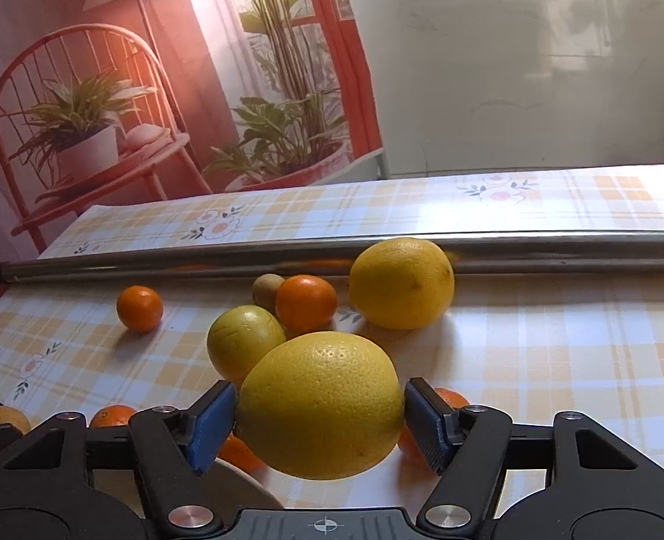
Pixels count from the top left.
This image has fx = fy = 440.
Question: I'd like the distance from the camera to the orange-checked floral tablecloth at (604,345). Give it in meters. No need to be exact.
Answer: 0.21

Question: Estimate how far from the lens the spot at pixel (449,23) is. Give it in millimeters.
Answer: 1085

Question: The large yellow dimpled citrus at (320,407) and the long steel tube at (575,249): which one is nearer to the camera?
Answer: large yellow dimpled citrus

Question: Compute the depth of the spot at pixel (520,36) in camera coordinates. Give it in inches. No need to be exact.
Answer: 42

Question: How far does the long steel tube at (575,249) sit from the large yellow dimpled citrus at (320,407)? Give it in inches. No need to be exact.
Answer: 8

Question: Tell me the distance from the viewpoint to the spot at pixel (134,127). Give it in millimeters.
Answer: 848

